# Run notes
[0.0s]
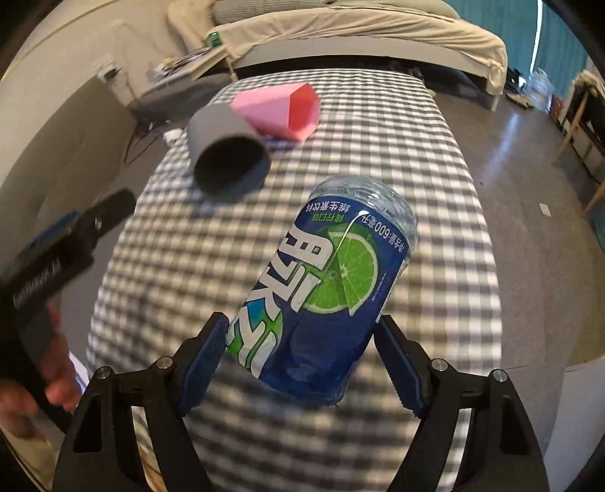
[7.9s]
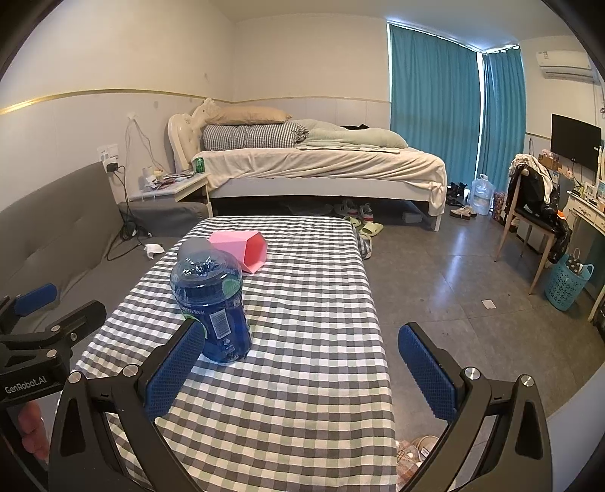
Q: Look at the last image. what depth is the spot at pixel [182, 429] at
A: Approx. 6 inches.
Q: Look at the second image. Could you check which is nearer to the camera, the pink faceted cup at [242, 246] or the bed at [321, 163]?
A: The pink faceted cup.
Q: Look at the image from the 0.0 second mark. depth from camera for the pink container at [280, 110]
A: Approx. 8 inches.
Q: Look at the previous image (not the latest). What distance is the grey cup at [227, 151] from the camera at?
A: Approx. 9 inches.
